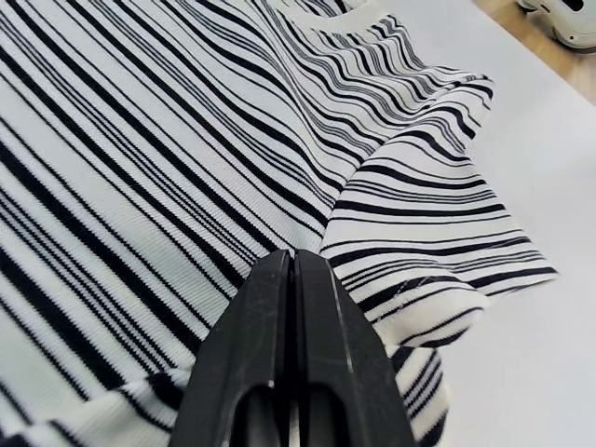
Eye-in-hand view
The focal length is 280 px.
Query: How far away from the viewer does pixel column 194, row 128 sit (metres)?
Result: 0.121 metres
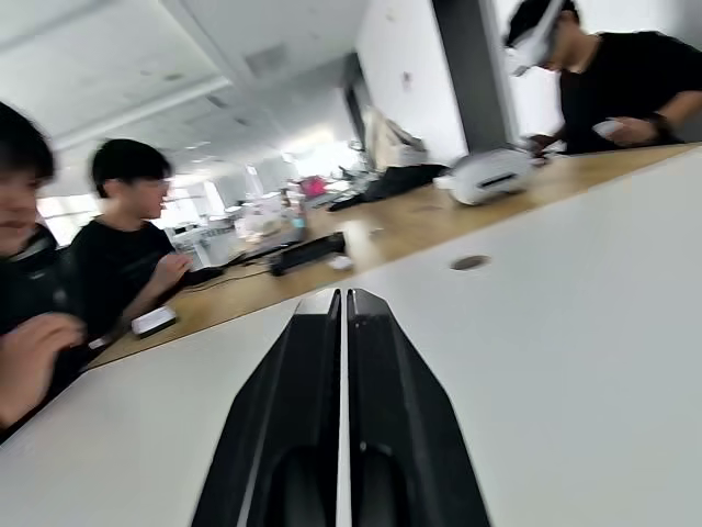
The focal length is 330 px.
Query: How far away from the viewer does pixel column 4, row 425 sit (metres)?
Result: 0.412 metres
